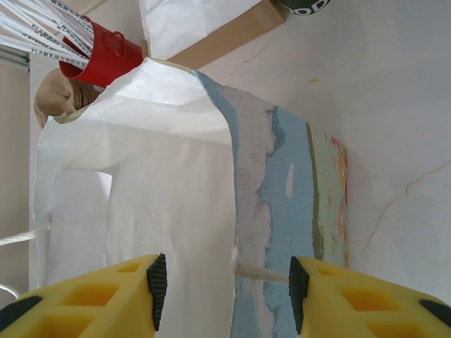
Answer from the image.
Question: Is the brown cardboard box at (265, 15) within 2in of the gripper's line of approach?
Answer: no

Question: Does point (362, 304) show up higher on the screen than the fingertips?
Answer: no

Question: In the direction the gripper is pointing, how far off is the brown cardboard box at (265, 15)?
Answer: 0.322m

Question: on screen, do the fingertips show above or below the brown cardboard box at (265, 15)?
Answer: below

